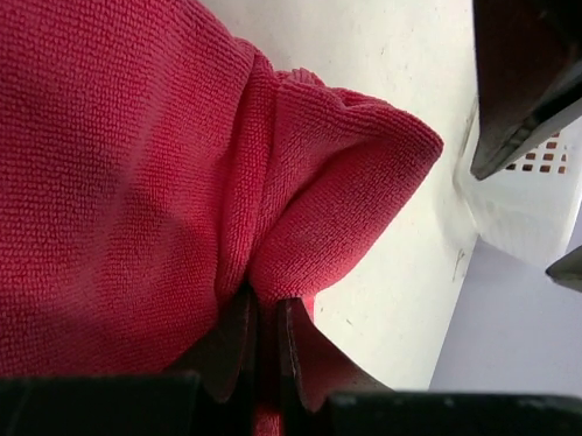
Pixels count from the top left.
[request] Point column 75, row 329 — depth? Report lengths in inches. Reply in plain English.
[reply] That's 3.8 inches.
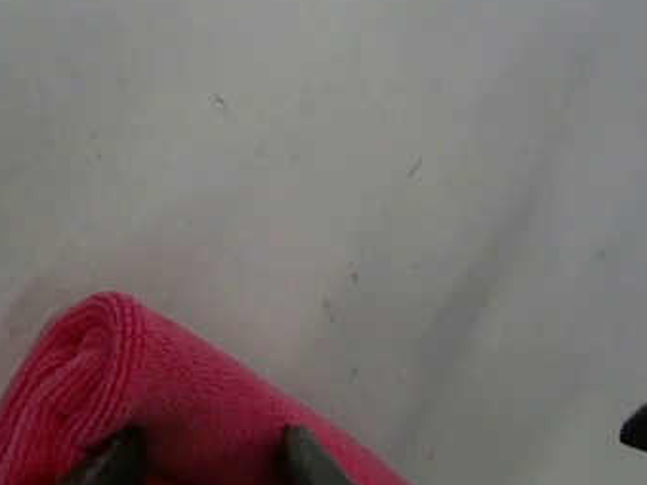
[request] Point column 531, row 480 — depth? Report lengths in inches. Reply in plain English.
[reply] That's 11.4 inches.
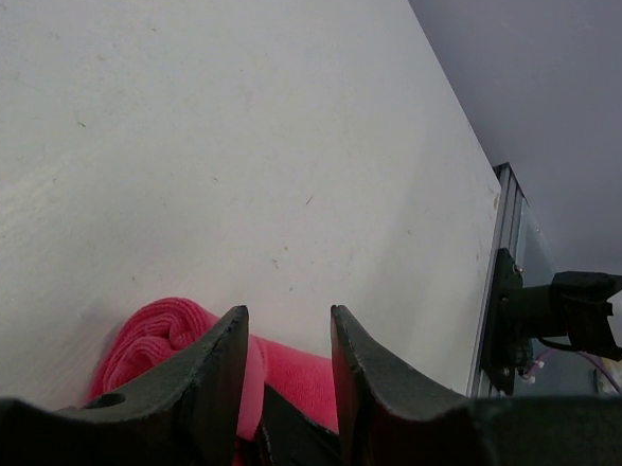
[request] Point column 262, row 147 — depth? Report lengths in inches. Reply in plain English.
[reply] That's 11.3 inches.
